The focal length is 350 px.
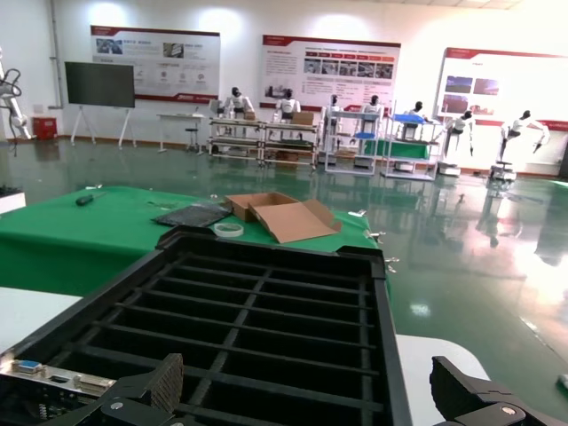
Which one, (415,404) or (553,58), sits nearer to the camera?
(415,404)

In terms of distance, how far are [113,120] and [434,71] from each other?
6387 millimetres

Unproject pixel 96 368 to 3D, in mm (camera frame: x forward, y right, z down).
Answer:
(324, -179, 145)

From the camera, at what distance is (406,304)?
2.212m

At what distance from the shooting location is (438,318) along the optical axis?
2087 mm

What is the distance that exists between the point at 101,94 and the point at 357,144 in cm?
510.6

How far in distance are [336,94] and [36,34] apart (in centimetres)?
571.6

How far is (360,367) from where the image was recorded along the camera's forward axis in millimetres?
339

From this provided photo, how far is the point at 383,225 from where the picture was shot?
3710mm

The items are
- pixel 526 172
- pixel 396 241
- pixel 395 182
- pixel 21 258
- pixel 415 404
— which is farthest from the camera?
pixel 526 172

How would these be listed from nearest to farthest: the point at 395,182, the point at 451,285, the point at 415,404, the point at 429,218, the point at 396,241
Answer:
the point at 415,404
the point at 451,285
the point at 396,241
the point at 429,218
the point at 395,182

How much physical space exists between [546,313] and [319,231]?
1.978 meters

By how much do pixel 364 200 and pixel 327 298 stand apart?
435.3 centimetres

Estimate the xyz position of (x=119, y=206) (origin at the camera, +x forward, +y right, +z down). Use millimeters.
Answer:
(1253, -603, -32)

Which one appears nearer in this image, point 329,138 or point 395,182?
point 395,182

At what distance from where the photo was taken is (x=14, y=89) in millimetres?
2612

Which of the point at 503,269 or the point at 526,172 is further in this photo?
the point at 526,172

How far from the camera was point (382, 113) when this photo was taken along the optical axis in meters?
6.616

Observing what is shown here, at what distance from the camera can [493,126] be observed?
6351mm

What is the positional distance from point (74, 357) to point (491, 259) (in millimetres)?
3391

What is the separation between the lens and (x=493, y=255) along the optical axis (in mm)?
3143

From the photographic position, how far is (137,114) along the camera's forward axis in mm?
7110

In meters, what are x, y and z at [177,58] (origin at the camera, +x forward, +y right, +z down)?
(6.803, -2.126, -3.094)
